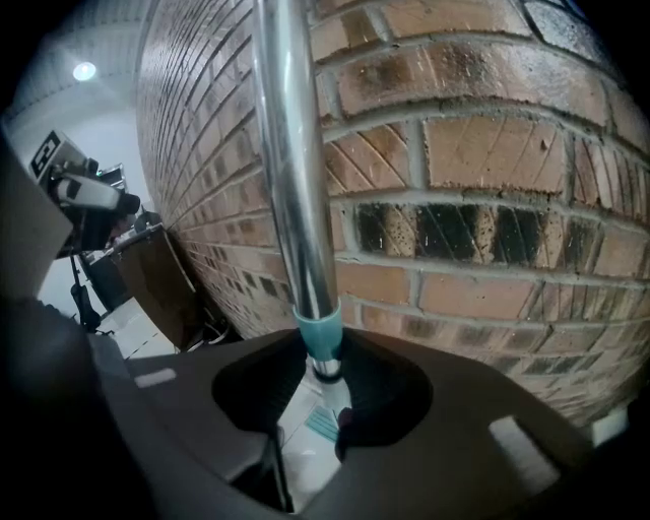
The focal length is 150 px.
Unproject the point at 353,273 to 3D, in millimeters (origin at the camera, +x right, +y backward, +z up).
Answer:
(32, -172, -21)

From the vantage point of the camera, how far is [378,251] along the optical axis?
0.143 meters

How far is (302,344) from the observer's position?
8.8 centimetres

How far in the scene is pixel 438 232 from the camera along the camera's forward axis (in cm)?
10.5

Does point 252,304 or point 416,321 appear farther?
point 252,304

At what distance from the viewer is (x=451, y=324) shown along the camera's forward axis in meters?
0.131

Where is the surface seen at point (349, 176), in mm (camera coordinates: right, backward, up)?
(21, -123, 68)

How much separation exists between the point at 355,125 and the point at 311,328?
147 millimetres

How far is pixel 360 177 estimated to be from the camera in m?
0.119

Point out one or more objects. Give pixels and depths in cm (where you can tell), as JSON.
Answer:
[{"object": "brick wall", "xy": [488, 153]}, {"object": "mop pole", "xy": [288, 153]}, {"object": "teal collar", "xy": [318, 336], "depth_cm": 7.9}]

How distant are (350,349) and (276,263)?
197mm

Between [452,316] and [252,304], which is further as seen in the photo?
[252,304]

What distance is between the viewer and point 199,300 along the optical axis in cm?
115.8

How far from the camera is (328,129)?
110 mm

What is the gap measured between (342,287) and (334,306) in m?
0.118

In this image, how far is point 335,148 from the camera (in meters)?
0.116

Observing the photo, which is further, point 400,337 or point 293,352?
point 400,337

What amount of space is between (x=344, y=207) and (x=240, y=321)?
3.003 feet
